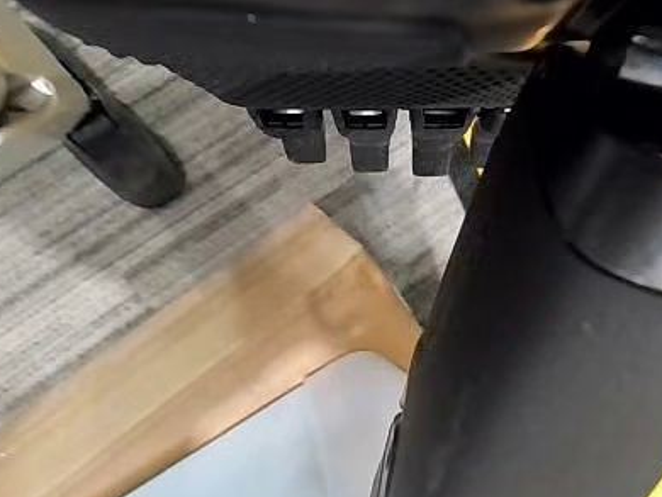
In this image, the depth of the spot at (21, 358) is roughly 594 millimetres.
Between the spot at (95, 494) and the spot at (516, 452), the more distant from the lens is the spot at (95, 494).
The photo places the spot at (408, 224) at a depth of 601 millimetres.
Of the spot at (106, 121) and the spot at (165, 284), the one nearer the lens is the spot at (106, 121).
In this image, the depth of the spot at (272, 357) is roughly 441 millimetres.
